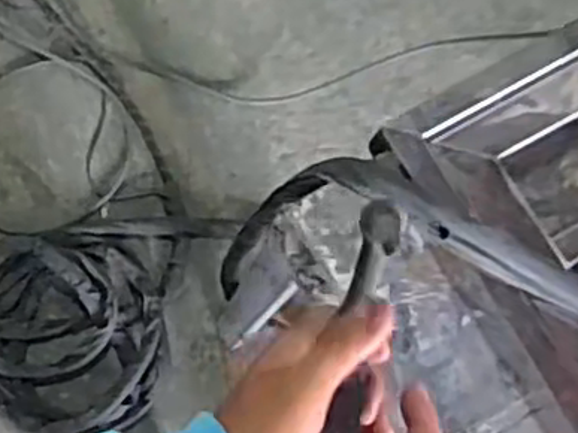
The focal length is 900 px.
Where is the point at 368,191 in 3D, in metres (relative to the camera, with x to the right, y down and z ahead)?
(0.058, -0.018, 0.765)

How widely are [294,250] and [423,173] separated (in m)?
0.124

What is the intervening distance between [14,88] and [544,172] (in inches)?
39.29

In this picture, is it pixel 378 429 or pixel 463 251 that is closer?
pixel 378 429

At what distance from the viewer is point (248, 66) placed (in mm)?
1626

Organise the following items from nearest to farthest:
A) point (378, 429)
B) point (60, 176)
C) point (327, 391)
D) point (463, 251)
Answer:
point (327, 391), point (378, 429), point (463, 251), point (60, 176)

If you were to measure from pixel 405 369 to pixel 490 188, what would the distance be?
0.525ft

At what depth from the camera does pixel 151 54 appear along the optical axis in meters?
1.618

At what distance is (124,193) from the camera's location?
1.515 meters

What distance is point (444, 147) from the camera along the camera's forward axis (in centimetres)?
79.0

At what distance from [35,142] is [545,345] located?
1.035 metres

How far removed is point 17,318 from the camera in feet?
4.640

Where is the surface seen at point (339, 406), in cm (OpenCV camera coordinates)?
(2.6, 10.2, 49.3)

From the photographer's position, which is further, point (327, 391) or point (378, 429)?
point (378, 429)

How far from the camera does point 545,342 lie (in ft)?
2.445

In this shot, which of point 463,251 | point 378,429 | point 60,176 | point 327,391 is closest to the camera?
point 327,391

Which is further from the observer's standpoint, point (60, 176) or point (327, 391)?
point (60, 176)

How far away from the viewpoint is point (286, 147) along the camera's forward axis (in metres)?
1.617

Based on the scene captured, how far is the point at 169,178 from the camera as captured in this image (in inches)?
60.18

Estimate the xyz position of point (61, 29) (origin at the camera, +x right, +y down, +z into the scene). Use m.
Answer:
(-0.397, -0.329, 1.572)

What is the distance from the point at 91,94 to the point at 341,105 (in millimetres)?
426

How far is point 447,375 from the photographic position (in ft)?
2.558

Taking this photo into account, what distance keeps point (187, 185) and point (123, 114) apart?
17.1 centimetres
